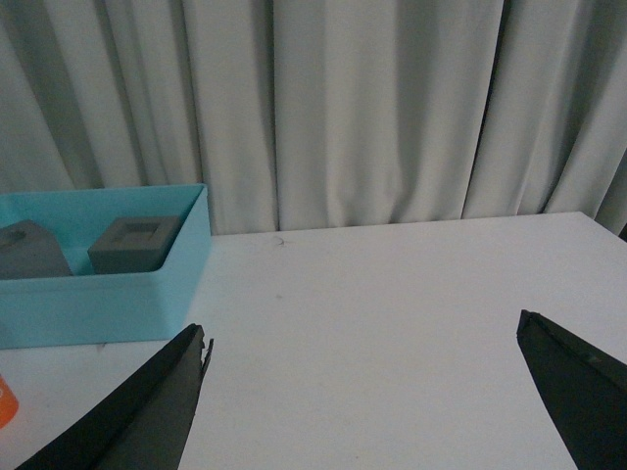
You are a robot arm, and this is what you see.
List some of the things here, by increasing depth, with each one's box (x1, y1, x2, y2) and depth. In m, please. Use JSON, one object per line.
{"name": "dark gray block", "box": [0, 220, 72, 280], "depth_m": 0.491}
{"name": "dark gray block", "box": [88, 216, 181, 274], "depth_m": 0.493}
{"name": "gray curtain", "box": [0, 0, 627, 234], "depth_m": 0.545}

